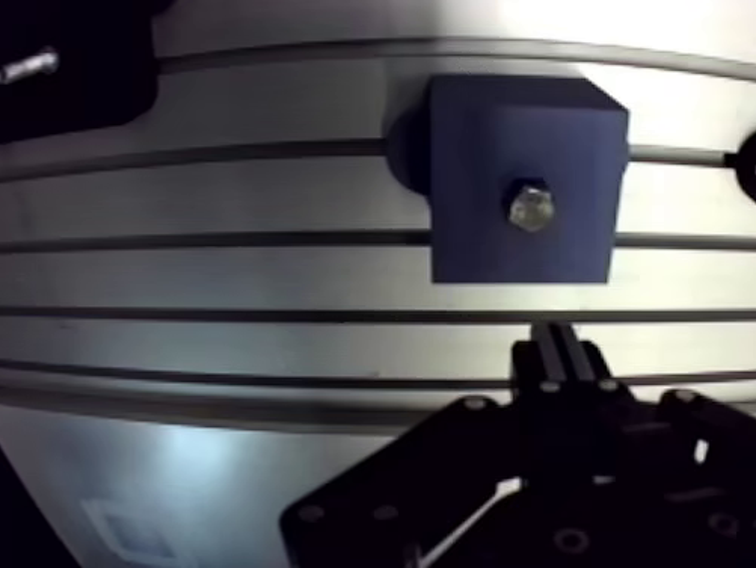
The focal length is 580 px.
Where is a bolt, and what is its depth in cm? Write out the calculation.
Position in the image: (531, 207)
Endpoints: (523, 228), (543, 189)
Size in pixels = √((543 - 523)² + (228 - 189)²) = 44 px
Actual size ≈ 1.7 cm
Depth = focal length · actual size / size in pixels = 580 · 1.7 / 44 = 22.4 cm
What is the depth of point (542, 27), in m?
0.25
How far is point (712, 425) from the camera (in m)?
0.12
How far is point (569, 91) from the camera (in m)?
0.23
